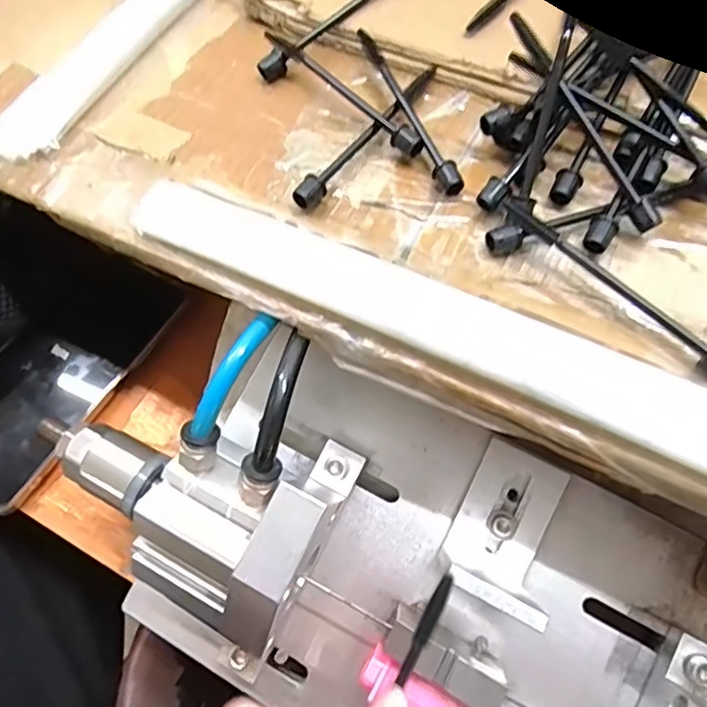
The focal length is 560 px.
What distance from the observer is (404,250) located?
0.226 metres

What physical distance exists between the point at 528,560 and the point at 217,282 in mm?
179

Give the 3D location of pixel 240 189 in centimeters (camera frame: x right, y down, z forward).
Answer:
(-4.9, -7.1, 24.3)

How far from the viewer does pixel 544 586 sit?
0.818 feet

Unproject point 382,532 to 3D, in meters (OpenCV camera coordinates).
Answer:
(0.013, 0.084, 0.264)

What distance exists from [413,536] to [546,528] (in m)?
0.059

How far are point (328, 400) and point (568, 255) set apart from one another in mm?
128

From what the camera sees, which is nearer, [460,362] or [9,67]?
[460,362]

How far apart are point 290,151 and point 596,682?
0.267 m

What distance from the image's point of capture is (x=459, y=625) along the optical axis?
0.826 feet

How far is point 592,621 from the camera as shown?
0.805ft

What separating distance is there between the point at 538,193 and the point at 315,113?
10.9 centimetres

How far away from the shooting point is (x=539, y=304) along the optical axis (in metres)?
0.209

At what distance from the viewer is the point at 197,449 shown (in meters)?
0.215

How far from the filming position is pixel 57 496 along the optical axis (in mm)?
313

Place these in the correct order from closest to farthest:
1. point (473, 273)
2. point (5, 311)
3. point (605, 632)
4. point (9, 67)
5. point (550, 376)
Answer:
point (550, 376) < point (473, 273) < point (605, 632) < point (9, 67) < point (5, 311)

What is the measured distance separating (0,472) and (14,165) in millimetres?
165

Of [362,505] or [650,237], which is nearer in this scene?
[650,237]

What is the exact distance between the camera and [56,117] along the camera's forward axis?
0.856 ft

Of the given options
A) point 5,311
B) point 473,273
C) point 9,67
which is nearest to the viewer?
point 473,273

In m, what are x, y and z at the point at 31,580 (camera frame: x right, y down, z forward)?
(-0.216, 0.152, 0.379)

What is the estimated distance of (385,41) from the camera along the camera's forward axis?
0.884 ft

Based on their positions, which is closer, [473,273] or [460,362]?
[460,362]
